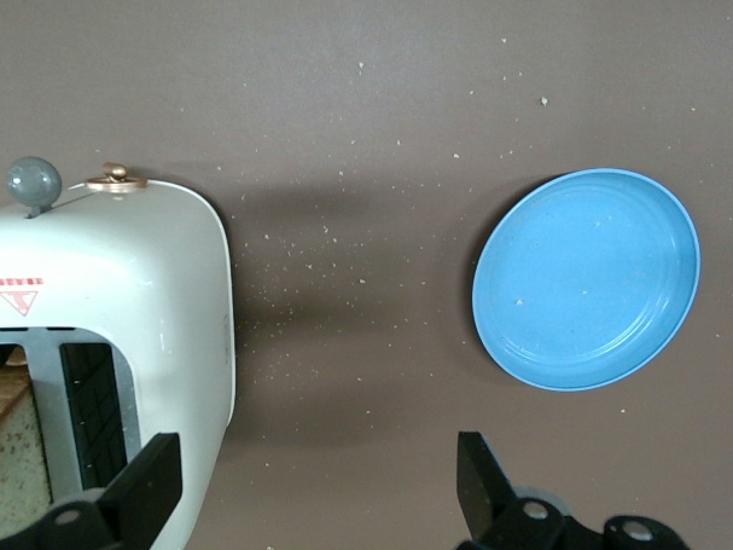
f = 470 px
Query: If this photo were mirrored horizontally, on which side of the toaster would the gripper appear, left or right?
Result: left
Query: Which of left or right would make the claim 'the toaster isn't on the gripper's ___' a lie, judging by the camera view?
Result: left
